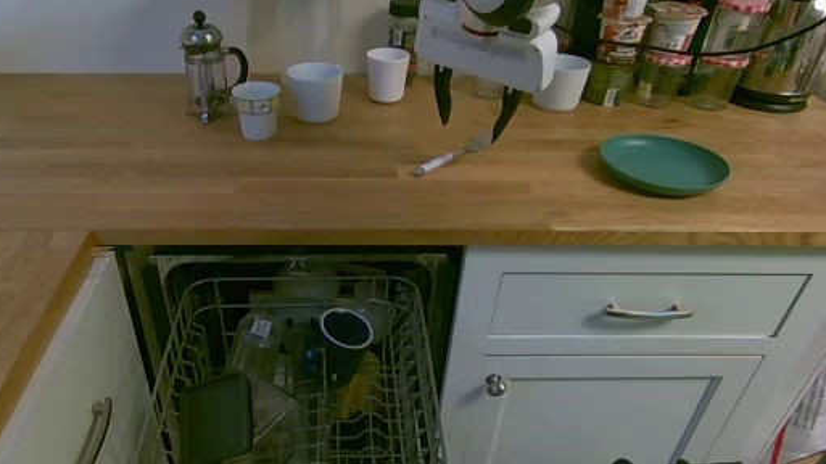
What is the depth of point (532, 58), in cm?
81.7
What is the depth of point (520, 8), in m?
0.67
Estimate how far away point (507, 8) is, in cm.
66.9
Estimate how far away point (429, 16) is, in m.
0.88
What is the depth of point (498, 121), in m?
0.92
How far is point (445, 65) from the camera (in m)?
0.92
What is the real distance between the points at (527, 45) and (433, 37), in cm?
14.2
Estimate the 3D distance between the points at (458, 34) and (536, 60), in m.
0.12
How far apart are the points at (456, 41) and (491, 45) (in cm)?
5.2
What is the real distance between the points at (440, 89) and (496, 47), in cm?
11.8
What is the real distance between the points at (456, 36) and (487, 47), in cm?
4.7
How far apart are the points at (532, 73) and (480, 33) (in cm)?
8.5
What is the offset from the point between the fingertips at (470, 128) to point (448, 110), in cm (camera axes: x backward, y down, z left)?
-0.3, -2.8, 3.4
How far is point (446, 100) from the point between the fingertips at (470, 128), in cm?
5.6
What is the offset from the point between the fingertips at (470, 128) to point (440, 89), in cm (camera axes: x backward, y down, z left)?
2.0, -5.2, 5.0
